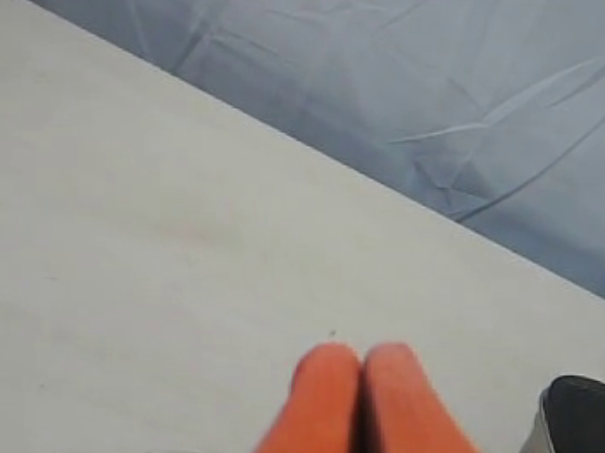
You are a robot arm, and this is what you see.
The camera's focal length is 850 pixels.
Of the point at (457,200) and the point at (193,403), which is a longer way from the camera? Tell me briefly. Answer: The point at (457,200) is more distant.
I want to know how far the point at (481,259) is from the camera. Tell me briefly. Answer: 26.6 inches.
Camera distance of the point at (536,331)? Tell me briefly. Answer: It's about 24.4 inches away.
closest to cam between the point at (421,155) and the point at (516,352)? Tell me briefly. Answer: The point at (516,352) sits closer.
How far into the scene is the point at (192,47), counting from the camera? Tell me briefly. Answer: Roughly 28.6 inches.
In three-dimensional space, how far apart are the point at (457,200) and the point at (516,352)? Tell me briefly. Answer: Estimated: 8.4 inches.
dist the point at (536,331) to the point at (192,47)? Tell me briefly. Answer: approx 14.5 inches
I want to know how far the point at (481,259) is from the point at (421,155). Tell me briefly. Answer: My estimate is 4.8 inches.
